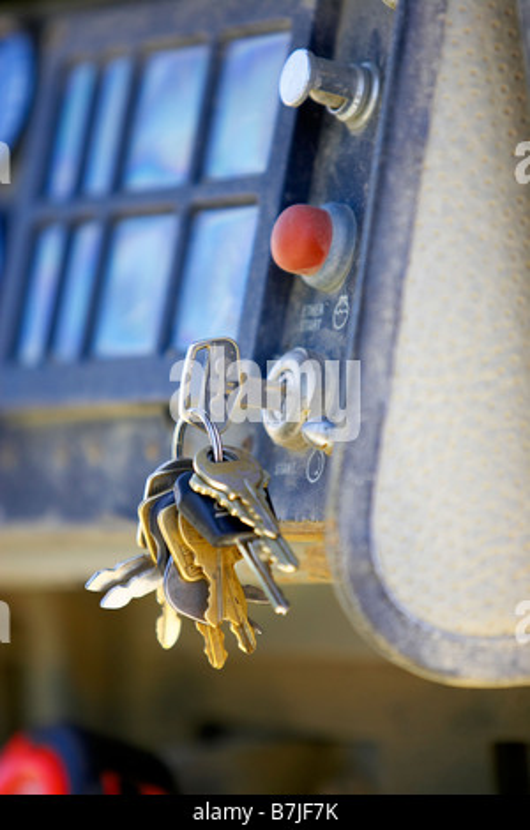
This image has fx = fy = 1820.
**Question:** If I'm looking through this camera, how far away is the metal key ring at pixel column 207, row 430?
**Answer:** 67 centimetres

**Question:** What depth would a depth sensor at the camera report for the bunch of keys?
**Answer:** 67 centimetres

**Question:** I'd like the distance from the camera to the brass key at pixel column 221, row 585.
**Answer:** 67 centimetres

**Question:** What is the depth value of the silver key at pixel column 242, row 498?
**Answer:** 65 centimetres

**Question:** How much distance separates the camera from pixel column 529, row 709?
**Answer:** 93 centimetres

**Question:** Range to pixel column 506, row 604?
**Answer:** 64 centimetres

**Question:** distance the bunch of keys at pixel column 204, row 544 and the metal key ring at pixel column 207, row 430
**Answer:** 4 centimetres

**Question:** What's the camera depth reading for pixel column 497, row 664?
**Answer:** 64 centimetres

